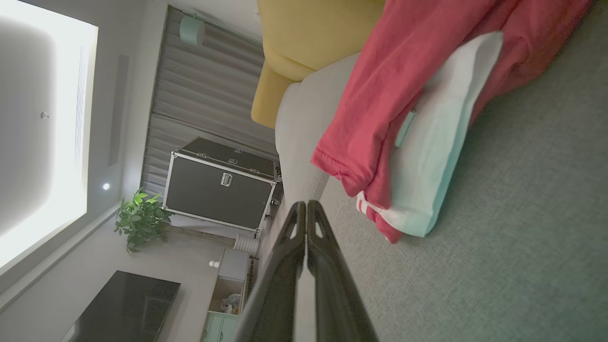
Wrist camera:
The camera sees pixel (538, 113) at a depth of 12 cm.
Looking through the camera, pixel (146, 292) is about 244 cm away.
Pixel (202, 213) lies at roughly 276 cm from the camera.
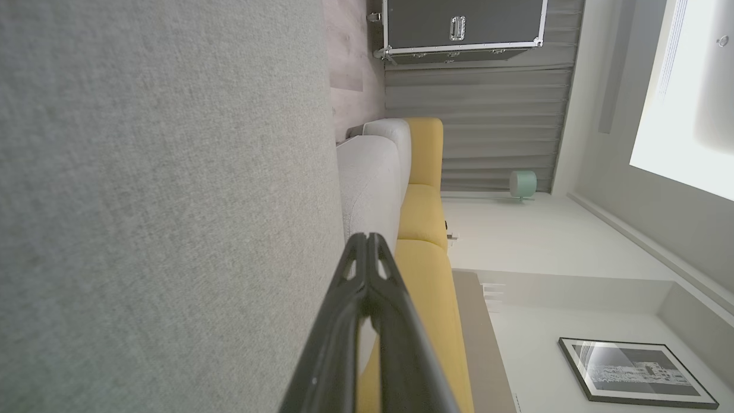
The camera sees pixel (415, 182) at a depth of 284 cm.
Looking through the camera, pixel (497, 129) is about 339 cm away.
Pixel (84, 96) lies at roughly 9 cm from the camera.
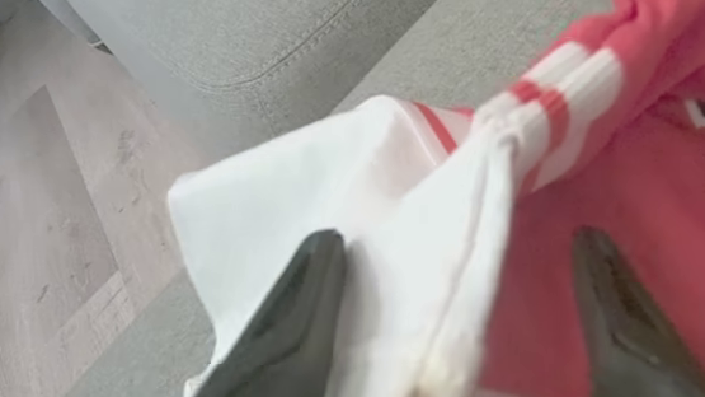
The camera sees pixel (55, 79) at a depth of 197 cm.
Looking through the camera, pixel (617, 318) is about 8 cm away.
Pixel (141, 241) lies at roughly 108 cm from the camera.
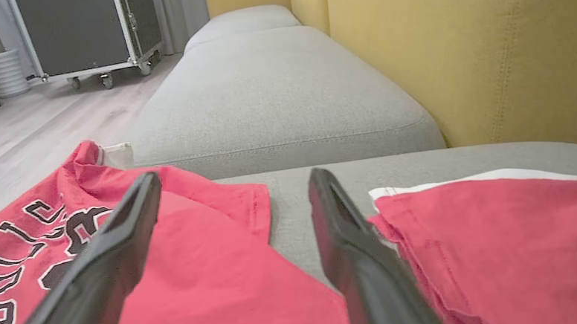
The camera sees pixel (18, 7) at a depth of 212 cm.
Looking through the camera, pixel (98, 85) is about 261 cm away.
Pixel (430, 68) lies at roughly 65 cm from the camera.
